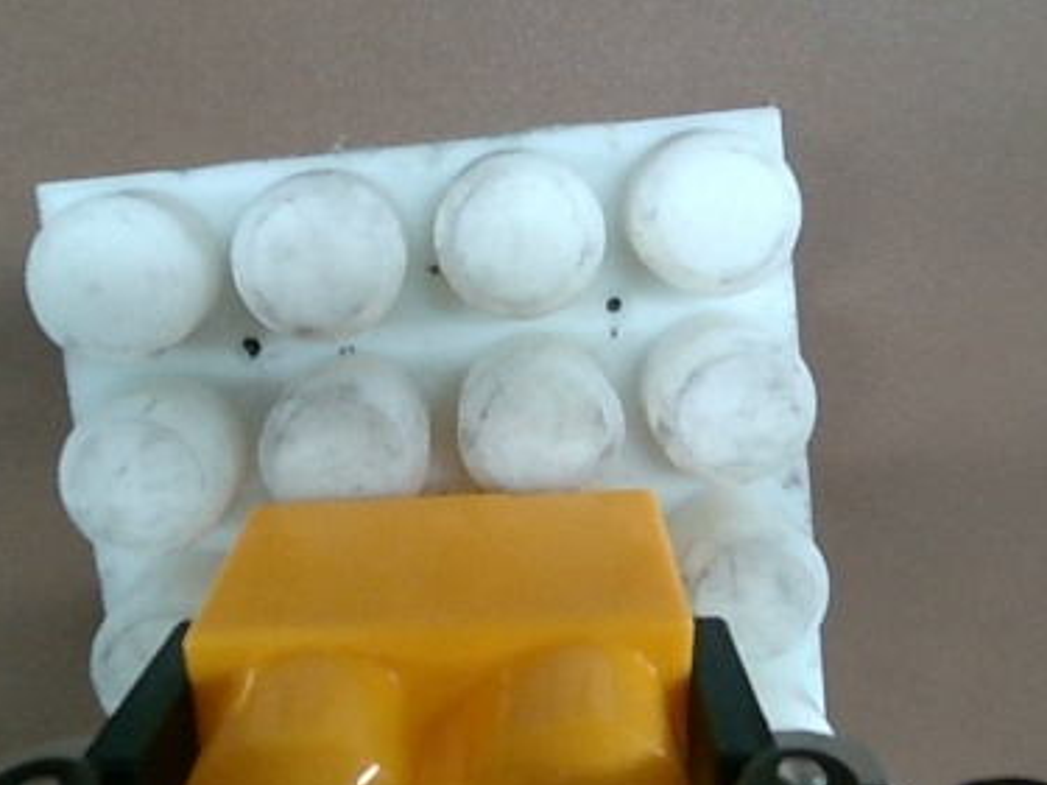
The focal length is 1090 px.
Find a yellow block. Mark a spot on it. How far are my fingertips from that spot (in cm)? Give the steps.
Where the fingertips would meet: pixel (454, 664), depth ≈ 16.4 cm
Yellow block: pixel (462, 663), depth ≈ 13.5 cm
Forward = object depth - fingertip depth = 13.5 - 16.4 = -2.9 cm
Right of the fingertips ≈ 0.3 cm
Down from the fingertips ≈ -1.1 cm
Distance = sqrt(forward^2 + right^2 + down^2) = sqrt((-2.9)^2 + 0.3^2 + (-1.1)^2) = 3.1 cm
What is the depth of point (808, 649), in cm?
18.3
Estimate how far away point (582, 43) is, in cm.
18.8
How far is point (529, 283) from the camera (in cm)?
16.7
